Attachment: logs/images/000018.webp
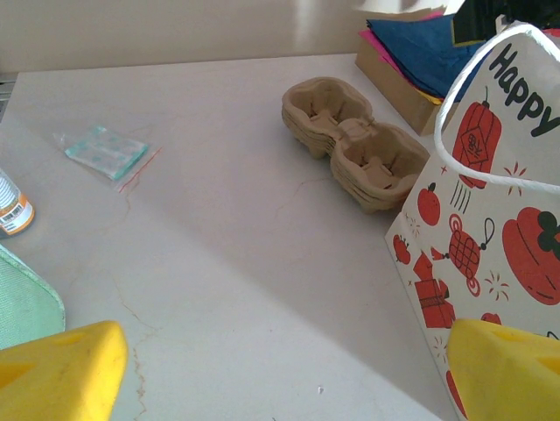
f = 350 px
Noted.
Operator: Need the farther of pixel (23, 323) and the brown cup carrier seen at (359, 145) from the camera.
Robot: the brown cup carrier seen at (359, 145)
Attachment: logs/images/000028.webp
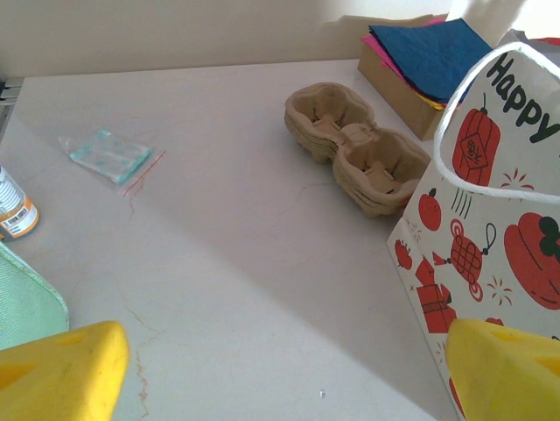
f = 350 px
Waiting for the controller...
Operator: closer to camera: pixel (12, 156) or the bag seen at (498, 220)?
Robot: the bag seen at (498, 220)
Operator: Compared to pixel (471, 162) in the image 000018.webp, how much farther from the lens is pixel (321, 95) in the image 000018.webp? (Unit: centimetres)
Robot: roughly 23.7 cm
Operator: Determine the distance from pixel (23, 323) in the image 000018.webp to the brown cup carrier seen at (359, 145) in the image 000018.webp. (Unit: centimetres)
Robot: roughly 37.3 cm
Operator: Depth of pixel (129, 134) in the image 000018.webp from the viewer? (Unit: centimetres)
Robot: roughly 49.0 cm
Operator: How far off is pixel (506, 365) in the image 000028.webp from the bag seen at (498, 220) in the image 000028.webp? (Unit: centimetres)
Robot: roughly 19.1 cm
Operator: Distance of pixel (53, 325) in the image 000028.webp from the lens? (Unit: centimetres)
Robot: roughly 29.9 cm
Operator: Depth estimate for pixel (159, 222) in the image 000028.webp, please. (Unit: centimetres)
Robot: roughly 41.6 cm
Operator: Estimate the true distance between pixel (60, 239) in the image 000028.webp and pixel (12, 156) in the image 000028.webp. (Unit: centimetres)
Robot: roughly 16.6 cm
